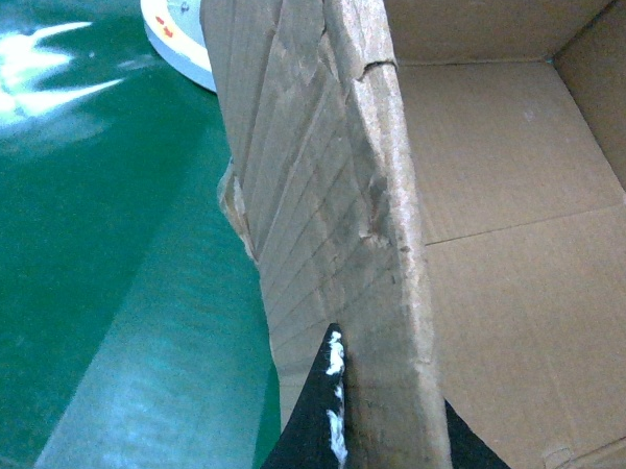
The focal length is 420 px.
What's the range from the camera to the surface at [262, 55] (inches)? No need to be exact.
5 inches
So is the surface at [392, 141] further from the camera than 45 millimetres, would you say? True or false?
true
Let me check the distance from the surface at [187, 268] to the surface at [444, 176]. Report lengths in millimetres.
244 millimetres
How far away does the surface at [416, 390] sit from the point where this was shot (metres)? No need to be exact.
0.06 metres
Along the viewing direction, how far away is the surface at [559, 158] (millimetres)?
335 millimetres
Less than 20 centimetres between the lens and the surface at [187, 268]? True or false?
false
